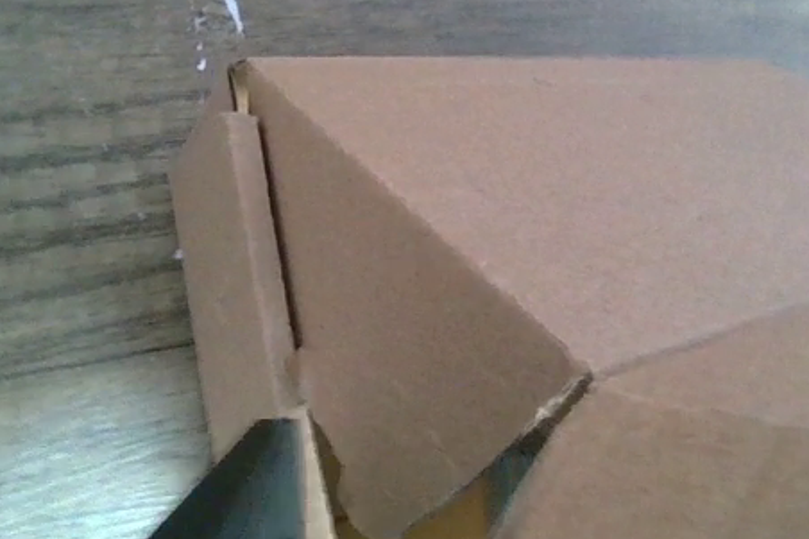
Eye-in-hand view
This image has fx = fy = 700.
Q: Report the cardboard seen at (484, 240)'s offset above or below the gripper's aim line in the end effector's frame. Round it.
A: Move the gripper 3 cm up.
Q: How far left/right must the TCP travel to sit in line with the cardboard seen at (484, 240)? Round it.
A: Roughly 1 cm to the right.
